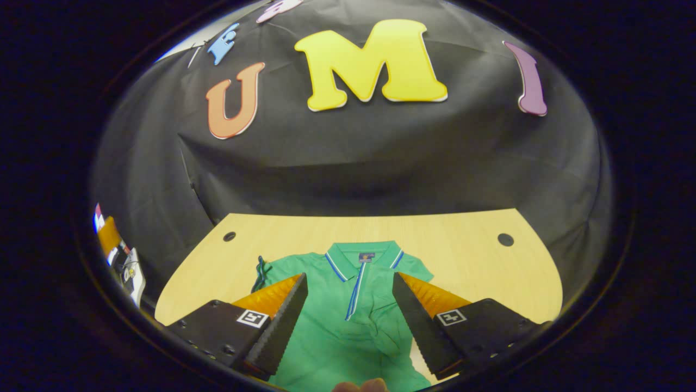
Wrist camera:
> Compute the depth of the spot at (265,292) in camera coordinates. Measure in cm. Number only.
9.8
> Which is closer to where the photo was taken from, the spot at (276,192) or the spot at (351,93)?
spot at (351,93)
> For this photo, is the spot at (335,137) or the spot at (474,256) closer to the camera?
spot at (474,256)
> From where this photo was taken, how far away is the spot at (236,294)? Measure in cm. Number only.
27.2
